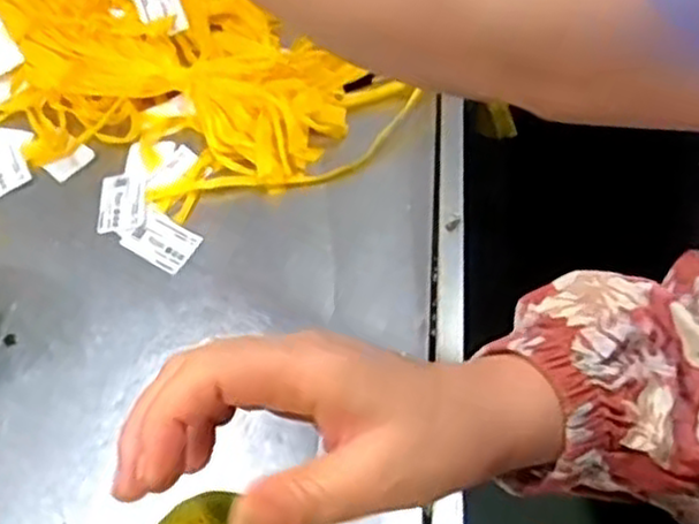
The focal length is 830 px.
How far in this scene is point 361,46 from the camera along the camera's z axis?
44.4cm

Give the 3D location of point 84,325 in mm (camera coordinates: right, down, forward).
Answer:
(-212, 50, 665)

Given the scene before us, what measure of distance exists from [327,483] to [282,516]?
0.018 m

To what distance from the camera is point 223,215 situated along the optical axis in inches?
27.89

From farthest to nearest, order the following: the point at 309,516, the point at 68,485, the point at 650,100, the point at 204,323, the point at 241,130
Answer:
the point at 241,130 > the point at 204,323 > the point at 68,485 > the point at 650,100 > the point at 309,516

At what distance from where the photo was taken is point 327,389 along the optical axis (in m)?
0.266

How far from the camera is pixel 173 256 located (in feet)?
2.264

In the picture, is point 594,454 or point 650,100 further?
point 650,100

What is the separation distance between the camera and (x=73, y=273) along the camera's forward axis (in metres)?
0.690

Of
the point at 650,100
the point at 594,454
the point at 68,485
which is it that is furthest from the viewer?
the point at 68,485

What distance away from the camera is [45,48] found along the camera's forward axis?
797 mm

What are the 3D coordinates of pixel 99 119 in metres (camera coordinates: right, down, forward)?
(-0.230, -0.132, 0.759)

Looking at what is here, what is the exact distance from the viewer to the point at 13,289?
682 mm

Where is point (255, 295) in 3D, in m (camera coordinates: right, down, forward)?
(-0.077, 0.027, 0.674)

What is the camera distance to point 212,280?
2.227 feet

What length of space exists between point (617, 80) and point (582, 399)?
0.503 ft

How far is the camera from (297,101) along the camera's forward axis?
746mm

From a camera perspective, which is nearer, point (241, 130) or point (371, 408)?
point (371, 408)

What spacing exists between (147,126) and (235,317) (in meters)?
0.222

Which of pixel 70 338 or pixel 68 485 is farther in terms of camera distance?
pixel 70 338

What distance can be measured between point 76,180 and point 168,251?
123 millimetres

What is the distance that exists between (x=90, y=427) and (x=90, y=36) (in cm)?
39.3

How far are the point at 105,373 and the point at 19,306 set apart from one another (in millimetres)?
100
